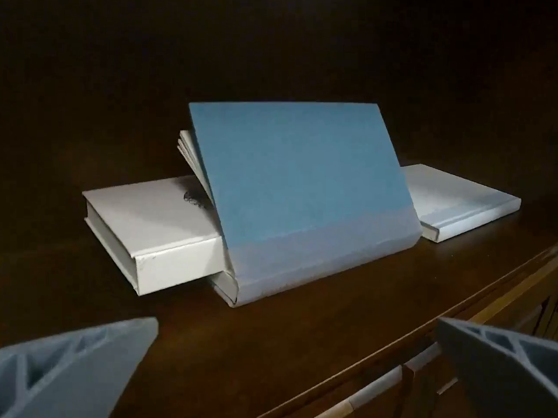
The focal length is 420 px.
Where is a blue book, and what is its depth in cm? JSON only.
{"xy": [305, 182], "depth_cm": 39.8}
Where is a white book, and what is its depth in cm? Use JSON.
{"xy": [452, 206], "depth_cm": 56.9}
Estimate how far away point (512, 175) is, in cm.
64.8
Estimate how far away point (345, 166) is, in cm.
43.5
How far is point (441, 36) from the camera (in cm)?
67.5
